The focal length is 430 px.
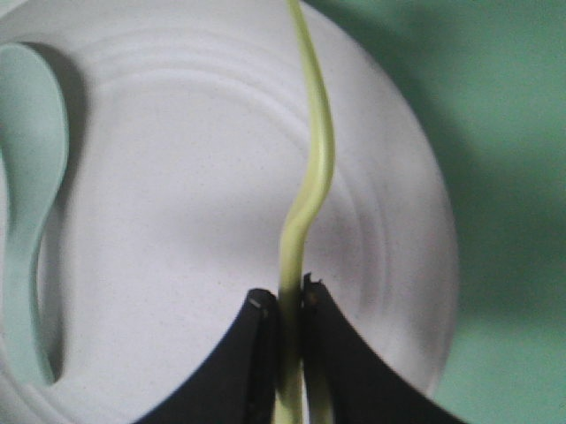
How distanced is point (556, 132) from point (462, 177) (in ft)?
0.117

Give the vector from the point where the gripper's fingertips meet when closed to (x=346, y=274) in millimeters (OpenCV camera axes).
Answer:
(24, -2, 62)

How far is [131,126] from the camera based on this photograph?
0.185 metres

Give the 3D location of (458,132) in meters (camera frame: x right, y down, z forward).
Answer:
(0.067, -0.026, 0.165)

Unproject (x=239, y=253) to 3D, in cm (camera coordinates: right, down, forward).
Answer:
(-1.7, 2.2, 18.4)

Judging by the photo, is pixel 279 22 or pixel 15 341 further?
pixel 15 341

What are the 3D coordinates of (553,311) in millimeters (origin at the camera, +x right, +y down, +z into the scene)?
(103, 41, 166)

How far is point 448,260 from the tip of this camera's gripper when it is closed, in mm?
65

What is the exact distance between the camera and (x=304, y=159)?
6.89 inches

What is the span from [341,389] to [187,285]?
0.129 metres

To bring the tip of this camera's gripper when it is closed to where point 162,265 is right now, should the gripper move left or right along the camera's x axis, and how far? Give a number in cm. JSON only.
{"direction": "left", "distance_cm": 5.4}

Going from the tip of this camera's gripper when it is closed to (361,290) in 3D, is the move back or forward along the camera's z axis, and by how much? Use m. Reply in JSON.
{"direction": "forward", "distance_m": 0.060}

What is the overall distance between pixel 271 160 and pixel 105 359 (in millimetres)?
116

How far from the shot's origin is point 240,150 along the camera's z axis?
0.589 feet

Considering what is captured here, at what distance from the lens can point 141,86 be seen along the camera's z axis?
18.2 centimetres

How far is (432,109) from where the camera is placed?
0.166 meters

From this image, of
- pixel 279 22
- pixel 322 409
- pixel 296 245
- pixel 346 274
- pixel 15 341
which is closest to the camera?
pixel 322 409

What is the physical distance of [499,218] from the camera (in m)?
0.166

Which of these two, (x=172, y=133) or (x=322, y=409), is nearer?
(x=322, y=409)

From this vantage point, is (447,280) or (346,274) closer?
(447,280)

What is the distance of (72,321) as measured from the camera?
0.649 feet

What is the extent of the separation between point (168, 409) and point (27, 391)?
182 millimetres

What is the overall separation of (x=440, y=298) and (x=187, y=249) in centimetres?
10.2

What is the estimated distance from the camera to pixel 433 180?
0.475 feet

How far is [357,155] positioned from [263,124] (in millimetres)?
41

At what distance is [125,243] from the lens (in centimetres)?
19.1

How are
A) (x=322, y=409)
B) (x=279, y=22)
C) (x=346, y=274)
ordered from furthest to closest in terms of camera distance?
(x=346, y=274)
(x=279, y=22)
(x=322, y=409)
